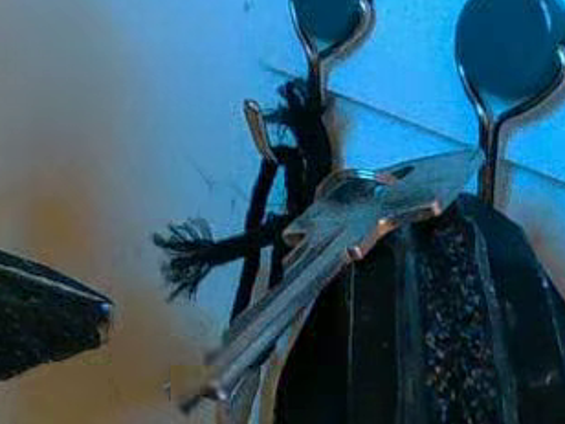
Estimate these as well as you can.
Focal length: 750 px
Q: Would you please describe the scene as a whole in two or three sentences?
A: A silver key lies diagonally across the middle of the view, next to a dark cord with frayed ends and partly over a rounded black object. Two looped wire pieces stand at the top against a blue-tinted, pale background. A dark pointed tip, probably part of the gripper, comes in from the left edge.
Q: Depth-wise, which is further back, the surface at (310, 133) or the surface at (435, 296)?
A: surface at (310, 133)
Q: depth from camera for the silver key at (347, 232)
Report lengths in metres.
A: 0.089
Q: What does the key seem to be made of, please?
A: Shiny metal
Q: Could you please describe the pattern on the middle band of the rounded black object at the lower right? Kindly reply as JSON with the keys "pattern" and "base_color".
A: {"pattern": "speckled with small light flecks", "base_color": "black"}
